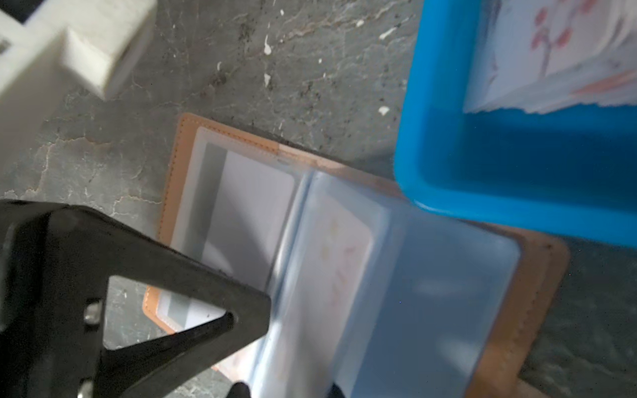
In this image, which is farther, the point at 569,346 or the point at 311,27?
the point at 311,27

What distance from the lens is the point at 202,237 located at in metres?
0.164

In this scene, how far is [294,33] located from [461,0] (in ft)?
0.259

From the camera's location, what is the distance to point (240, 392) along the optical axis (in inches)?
3.35

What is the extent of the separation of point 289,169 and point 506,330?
0.305 feet

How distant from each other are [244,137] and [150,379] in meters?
0.098

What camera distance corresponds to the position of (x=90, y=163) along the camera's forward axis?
20.8 cm

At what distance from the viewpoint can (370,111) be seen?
13.0 cm

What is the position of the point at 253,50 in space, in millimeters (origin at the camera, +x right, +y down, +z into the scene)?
(-31, -63, 153)

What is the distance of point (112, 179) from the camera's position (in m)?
0.198

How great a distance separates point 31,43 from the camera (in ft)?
0.267

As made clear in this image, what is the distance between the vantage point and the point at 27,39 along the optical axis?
0.081 m

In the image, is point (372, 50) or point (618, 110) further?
point (372, 50)

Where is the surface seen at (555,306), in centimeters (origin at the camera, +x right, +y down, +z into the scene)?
(6.9, 3.0, 10.5)

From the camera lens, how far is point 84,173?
0.695 ft

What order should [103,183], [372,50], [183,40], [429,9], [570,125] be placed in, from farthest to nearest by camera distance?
[103,183], [183,40], [372,50], [570,125], [429,9]

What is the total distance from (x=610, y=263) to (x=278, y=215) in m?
0.108

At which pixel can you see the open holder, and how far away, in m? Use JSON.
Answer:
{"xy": [501, 348], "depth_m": 0.107}
